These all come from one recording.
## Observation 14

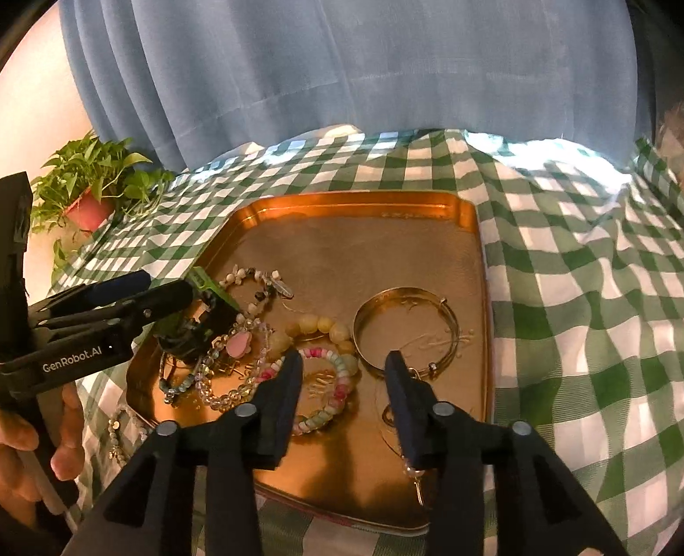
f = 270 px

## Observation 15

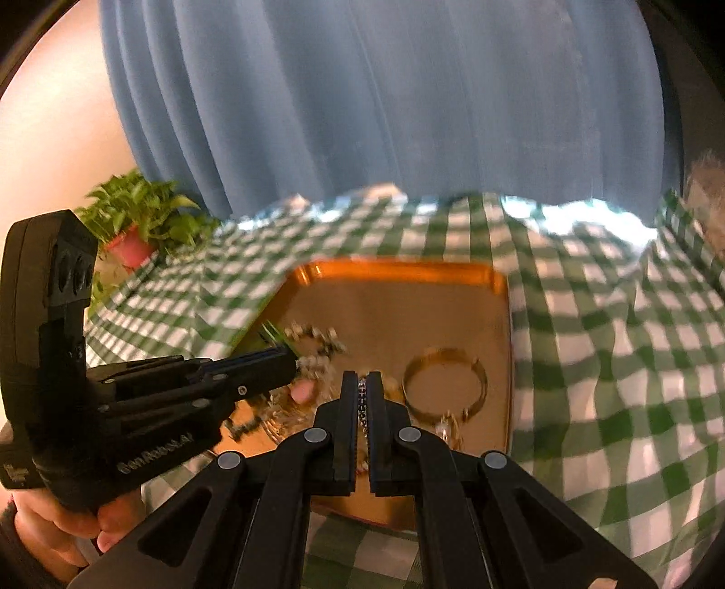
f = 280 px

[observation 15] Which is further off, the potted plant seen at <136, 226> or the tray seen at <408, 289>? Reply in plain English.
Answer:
The potted plant is further.
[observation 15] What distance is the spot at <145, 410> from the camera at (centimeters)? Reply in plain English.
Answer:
8.7 cm or so.
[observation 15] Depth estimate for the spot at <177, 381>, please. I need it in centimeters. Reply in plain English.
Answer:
That's 14.1 cm.
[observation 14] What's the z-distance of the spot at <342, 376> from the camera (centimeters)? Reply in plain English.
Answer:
Close to 13.1 cm.
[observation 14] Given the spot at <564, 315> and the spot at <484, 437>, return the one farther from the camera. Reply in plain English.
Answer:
The spot at <564, 315> lies farther out.
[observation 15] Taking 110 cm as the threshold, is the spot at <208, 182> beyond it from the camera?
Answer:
No.
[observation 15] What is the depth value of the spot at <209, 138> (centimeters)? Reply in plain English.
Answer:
Estimated at 45.0 cm.
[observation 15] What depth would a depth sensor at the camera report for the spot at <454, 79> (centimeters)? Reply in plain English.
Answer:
Somewhere near 26.5 cm.
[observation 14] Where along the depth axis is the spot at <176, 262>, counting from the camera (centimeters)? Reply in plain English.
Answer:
The depth is 27.7 cm.
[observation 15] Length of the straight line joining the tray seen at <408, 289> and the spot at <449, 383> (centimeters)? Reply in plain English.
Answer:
Roughly 12.4 cm.
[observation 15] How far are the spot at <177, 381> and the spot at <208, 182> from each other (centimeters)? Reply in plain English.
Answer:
It comes to 58.9 cm.
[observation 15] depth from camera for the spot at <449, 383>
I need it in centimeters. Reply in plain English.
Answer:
Looks like 19.5 cm.
